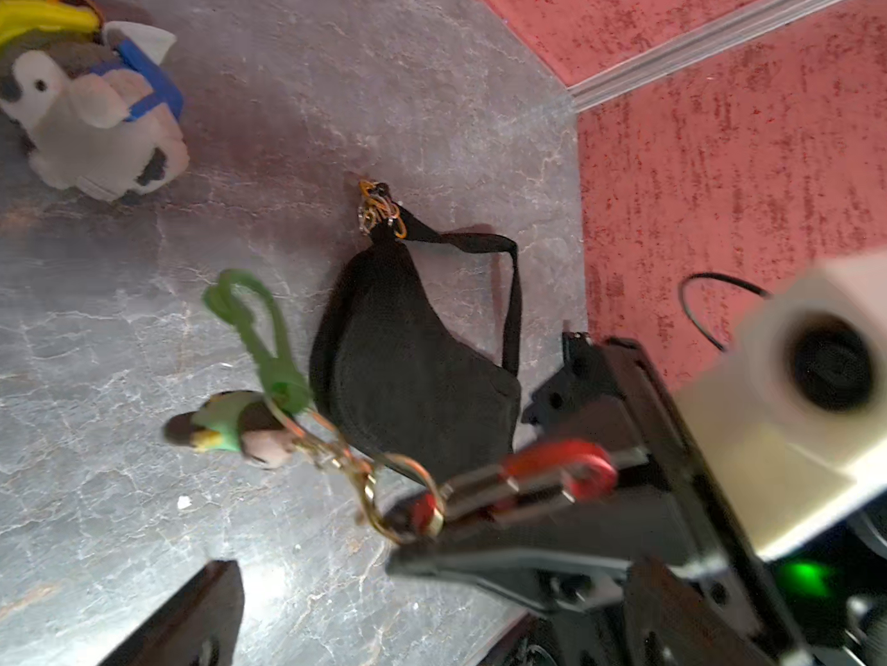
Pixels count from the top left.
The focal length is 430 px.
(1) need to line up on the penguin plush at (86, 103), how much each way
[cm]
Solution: 14.8 left / 8.6 up
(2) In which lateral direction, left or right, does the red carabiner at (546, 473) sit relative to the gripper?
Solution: right
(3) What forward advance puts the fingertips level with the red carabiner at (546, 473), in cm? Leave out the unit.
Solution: 3.3
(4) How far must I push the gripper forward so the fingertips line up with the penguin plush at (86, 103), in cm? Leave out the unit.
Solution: 14.6
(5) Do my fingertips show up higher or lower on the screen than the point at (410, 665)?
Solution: higher
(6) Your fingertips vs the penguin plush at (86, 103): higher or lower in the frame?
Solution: lower
